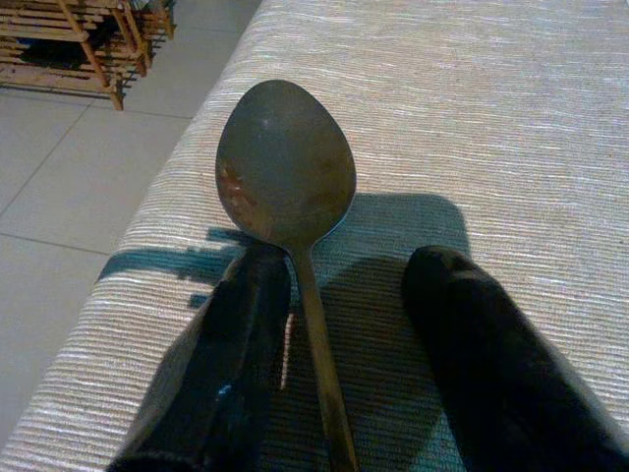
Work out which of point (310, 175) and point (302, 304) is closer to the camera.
Point (302, 304), by the look of it.
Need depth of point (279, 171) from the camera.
Point (279, 171) sits about 0.122 meters away.
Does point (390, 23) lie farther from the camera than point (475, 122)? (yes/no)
yes
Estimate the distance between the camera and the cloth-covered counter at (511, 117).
Looks like 0.142 meters.
